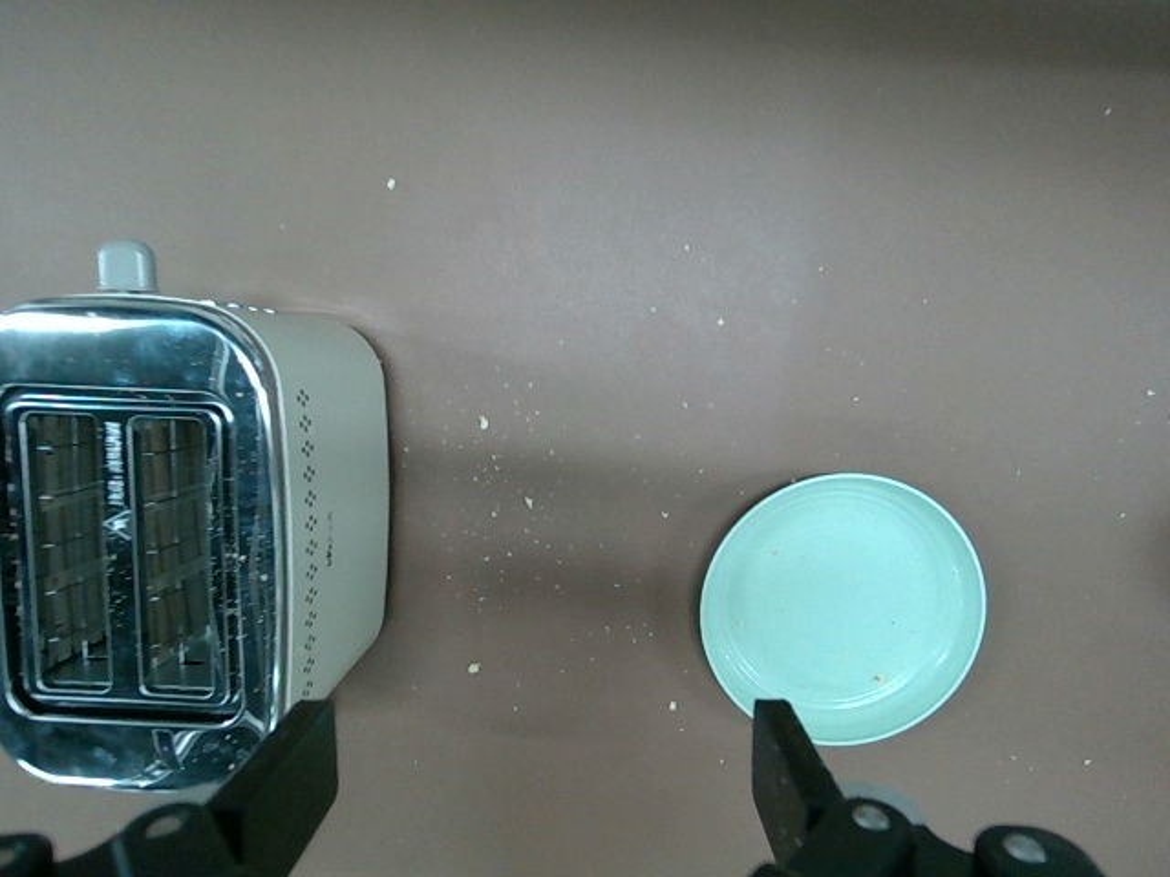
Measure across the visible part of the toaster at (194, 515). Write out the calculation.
True span ≈ 23.9 cm
Edges: (194, 300), (194, 784)
Apparent span = 784 - 300 = 484 px
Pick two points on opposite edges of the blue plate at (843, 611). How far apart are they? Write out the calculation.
True span ≈ 20.0 cm
Edges: (717, 553), (973, 660)
Apparent span = √((973 - 717)² + (660 - 553)²) = 277 px
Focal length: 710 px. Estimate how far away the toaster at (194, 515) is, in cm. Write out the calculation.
Distance = focal length × true span / apparent span = 710 × 23.9 / 484 = 35.1 cm
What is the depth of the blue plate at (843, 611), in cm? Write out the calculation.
Distance = focal length × true span / apparent span = 710 × 20.0 / 277 = 51.3 cm
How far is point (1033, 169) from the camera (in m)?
0.47
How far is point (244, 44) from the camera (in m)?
0.48
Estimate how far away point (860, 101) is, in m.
0.47
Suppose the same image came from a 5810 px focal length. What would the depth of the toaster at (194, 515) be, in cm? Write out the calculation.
Distance = focal length × true span / apparent span = 5810 × 23.9 / 484 = 286.9 cm
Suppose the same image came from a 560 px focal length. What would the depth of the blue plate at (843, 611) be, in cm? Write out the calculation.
Distance = focal length × true span / apparent span = 560 × 20.0 / 277 = 40.4 cm
